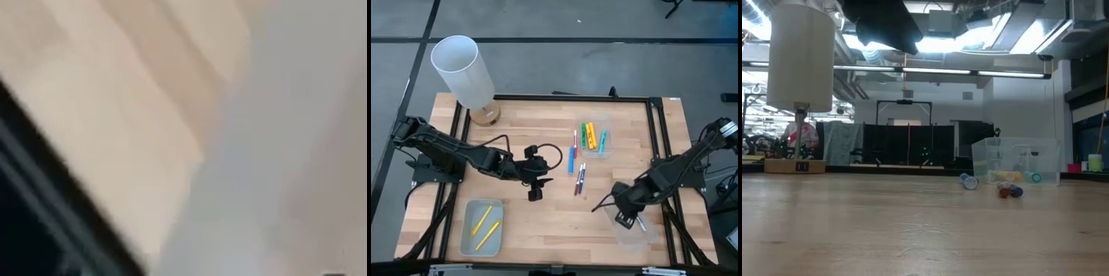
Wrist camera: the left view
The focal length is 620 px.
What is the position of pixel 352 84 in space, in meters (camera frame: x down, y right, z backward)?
(-0.019, 0.059, -0.210)

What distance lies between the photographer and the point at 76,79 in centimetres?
28.2

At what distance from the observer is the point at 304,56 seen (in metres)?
0.218

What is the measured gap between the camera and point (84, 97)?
283 mm

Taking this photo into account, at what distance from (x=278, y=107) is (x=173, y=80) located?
0.150ft

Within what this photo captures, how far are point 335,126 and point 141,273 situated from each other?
127 millimetres

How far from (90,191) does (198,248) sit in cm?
5.8

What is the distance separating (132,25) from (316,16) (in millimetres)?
78

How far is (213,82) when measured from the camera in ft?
0.799

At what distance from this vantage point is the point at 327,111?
0.219 m

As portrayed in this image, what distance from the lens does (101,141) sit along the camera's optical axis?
11.25 inches

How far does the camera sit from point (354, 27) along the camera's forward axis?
0.204m

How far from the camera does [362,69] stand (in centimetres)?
20.7

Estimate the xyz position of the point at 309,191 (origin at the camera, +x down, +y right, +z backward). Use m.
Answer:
(0.020, 0.048, -0.233)

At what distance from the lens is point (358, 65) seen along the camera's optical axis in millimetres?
207

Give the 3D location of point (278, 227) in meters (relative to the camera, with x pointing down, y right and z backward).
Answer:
(0.036, 0.038, -0.247)
